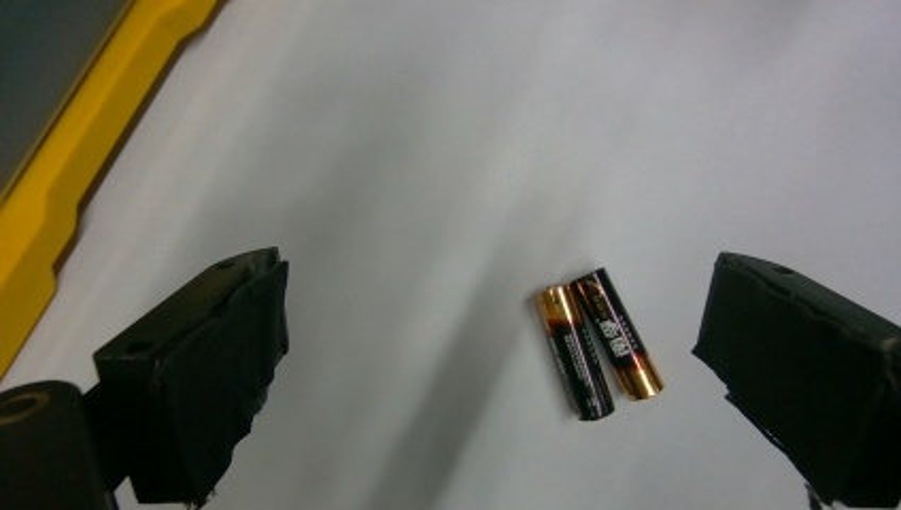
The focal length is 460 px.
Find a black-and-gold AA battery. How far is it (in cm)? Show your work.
Pixel: (591, 287)
Edges: (586, 275), (648, 396)
Span in pixels = sqrt((648 - 586)**2 + (396 - 275)**2) = 136 px
Physical span ~ 4.8 cm
Depth = focal length * physical span / span in pixels = 460 * 4.8 / 136 = 16.2 cm
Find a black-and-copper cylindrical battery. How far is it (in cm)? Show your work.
Pixel: (574, 349)
Edges: (552, 288), (597, 416)
Span in pixels = sqrt((597 - 552)**2 + (416 - 288)**2) = 136 px
Physical span ~ 4.8 cm
Depth = focal length * physical span / span in pixels = 460 * 4.8 / 136 = 16.2 cm
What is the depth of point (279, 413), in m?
0.173
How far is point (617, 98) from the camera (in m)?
0.194
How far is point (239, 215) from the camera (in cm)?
18.4
